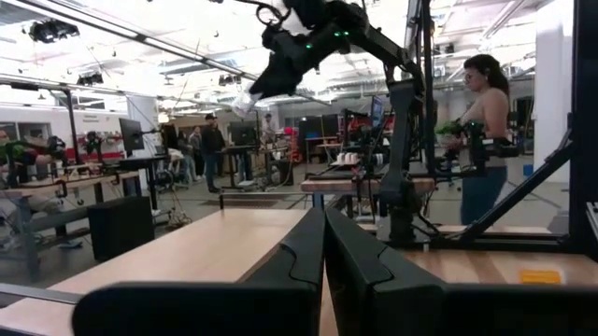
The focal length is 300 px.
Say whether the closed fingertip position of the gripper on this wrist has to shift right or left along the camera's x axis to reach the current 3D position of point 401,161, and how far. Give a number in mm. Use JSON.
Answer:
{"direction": "right", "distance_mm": 219}

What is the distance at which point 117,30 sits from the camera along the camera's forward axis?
3.80m

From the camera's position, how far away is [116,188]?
12.341 ft

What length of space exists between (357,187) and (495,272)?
1177 millimetres

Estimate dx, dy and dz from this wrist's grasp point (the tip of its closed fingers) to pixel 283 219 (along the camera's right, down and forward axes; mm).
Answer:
(-40, 64, 405)

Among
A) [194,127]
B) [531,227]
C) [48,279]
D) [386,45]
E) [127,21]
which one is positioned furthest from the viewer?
[194,127]

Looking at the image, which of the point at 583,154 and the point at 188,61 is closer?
the point at 583,154

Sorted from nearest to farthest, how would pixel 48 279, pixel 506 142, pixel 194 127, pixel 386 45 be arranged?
pixel 386 45 < pixel 506 142 < pixel 48 279 < pixel 194 127

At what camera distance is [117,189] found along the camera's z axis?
3.77 metres

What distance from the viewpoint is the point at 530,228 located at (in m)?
0.77

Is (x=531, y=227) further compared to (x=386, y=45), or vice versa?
(x=531, y=227)

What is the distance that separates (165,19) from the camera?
12.851 feet

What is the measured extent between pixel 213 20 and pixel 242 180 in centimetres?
245.0

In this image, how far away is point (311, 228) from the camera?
8.7 centimetres

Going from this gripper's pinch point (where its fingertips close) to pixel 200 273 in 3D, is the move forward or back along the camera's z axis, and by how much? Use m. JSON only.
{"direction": "forward", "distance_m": 0.215}

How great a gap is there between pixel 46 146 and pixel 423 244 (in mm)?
3793

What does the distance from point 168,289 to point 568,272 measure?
2.479ft

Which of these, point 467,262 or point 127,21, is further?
point 127,21

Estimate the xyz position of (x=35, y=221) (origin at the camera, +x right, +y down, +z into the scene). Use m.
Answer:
(-2.513, 0.484, 2.838)

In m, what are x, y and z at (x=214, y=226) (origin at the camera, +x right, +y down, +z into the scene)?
(-0.143, 0.092, 0.500)

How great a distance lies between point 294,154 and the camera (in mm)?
5006

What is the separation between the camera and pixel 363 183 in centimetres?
172.9

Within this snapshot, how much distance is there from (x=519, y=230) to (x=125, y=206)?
318.9cm

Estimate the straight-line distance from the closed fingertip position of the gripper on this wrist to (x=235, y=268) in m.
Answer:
0.25

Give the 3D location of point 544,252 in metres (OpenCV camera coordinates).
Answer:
(0.527, 0.178, 0.649)

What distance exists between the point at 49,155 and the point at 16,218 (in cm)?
69.7

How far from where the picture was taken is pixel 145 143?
4241 millimetres
